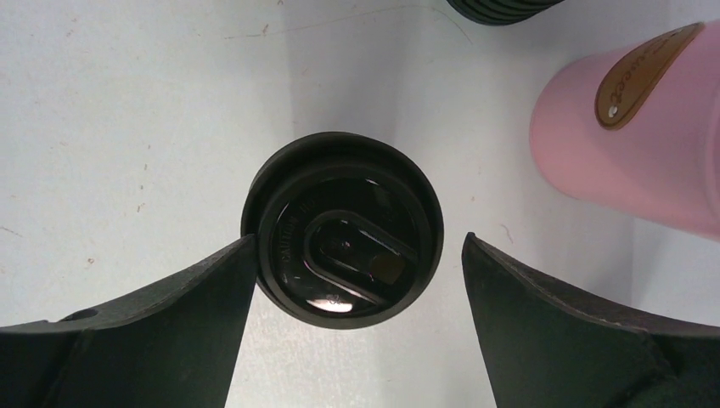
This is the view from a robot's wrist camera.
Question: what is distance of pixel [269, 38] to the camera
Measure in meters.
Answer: 0.245

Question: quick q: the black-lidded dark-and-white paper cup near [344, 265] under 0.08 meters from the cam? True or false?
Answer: false

